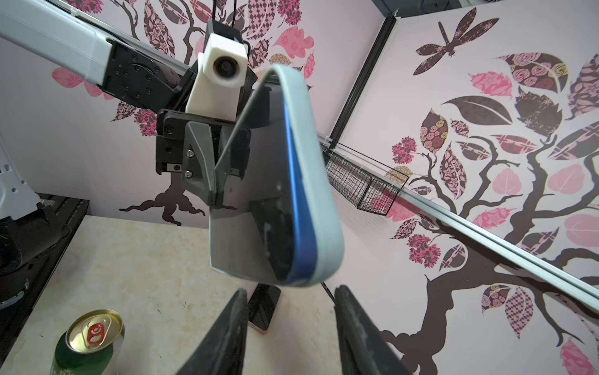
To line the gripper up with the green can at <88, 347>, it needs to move 0.24m left.
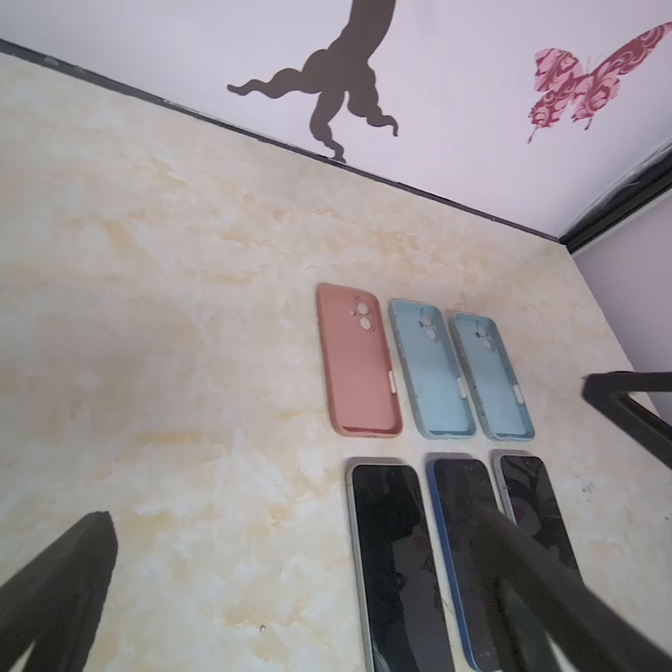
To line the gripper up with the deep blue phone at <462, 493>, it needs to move 0.16m right.
